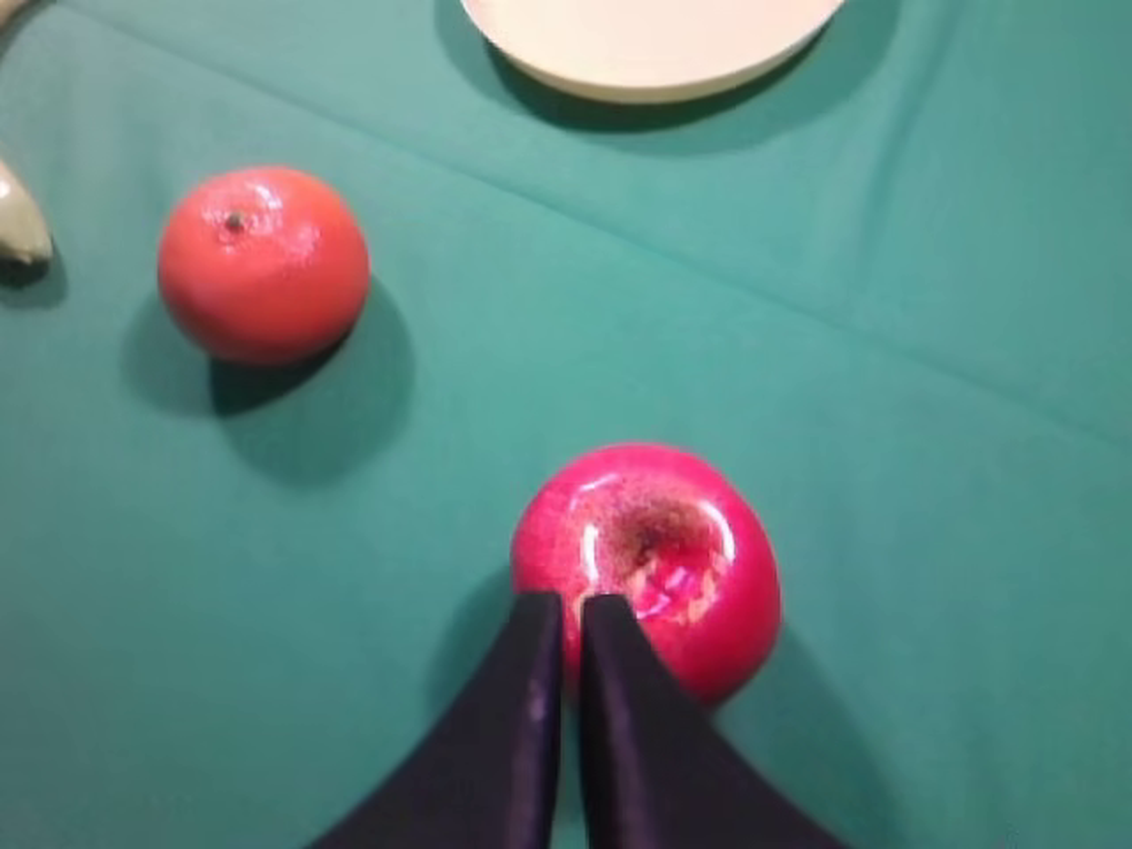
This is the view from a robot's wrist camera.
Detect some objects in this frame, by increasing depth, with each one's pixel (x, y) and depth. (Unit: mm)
- red apple: [655, 526], 234 mm
- red tomato: [259, 266], 299 mm
- beige bowl: [630, 52], 389 mm

